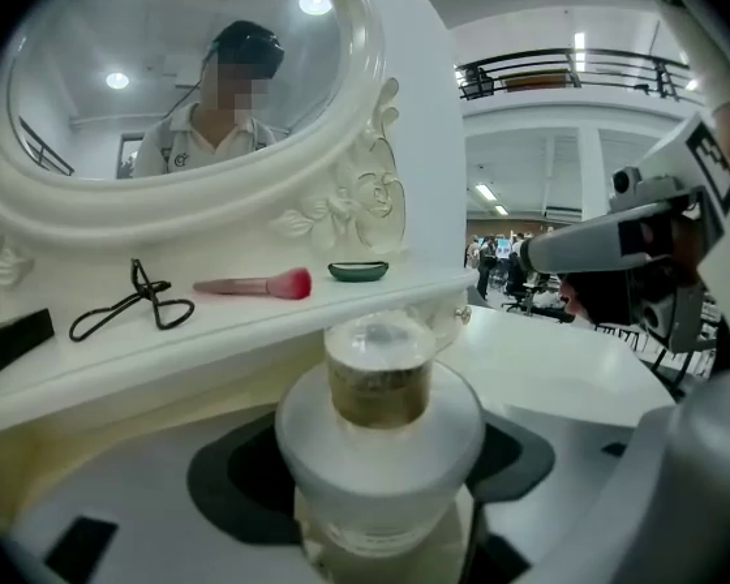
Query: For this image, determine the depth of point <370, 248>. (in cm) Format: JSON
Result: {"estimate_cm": 27.5}
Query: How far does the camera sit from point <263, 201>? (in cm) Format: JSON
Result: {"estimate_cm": 15.9}
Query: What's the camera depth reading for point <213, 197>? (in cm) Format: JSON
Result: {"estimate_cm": 12.7}
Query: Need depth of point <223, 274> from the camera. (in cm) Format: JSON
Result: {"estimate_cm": 15.6}
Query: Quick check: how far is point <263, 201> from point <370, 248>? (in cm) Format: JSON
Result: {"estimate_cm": 15.4}
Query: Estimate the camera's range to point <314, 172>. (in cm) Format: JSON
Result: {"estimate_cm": 18.8}
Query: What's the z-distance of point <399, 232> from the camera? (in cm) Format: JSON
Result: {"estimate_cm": 31.4}
